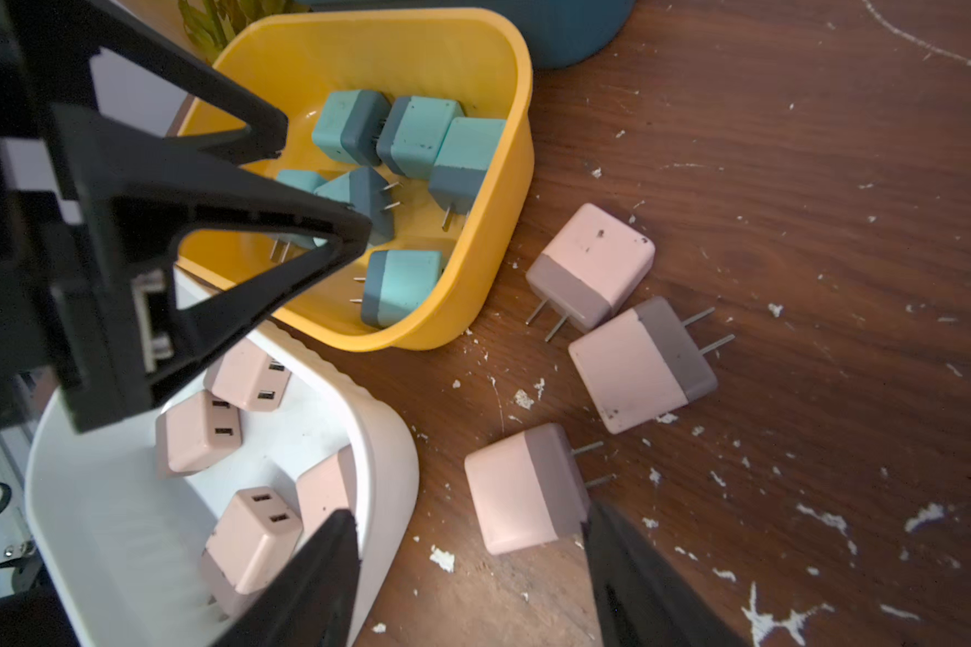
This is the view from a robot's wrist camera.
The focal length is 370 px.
What is the depth value of the blue bin at <569, 20>? In centimetres, please.
I'd estimate 19.8 cm.
What is the depth value of the yellow bin at <448, 52>? In centimetres, please.
I'd estimate 20.3 cm.
What is the depth value of the white tray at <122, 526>? In centimetres, please.
I'd estimate 23.3 cm.
You're looking through the wrist camera. How would you move to aim straight at the yellow bin at <448, 52>? In centimetres, please.
0.8 cm to the left and 12.0 cm up in the gripper's frame.
In the gripper's frame, what is the left/right and up/down move toward the blue bin at <569, 20>? In centimetres, please.
I'd say 5.7 cm to the right and 13.3 cm up.
Does the white tray lie left or right of the jaws?
Confirmed: left.
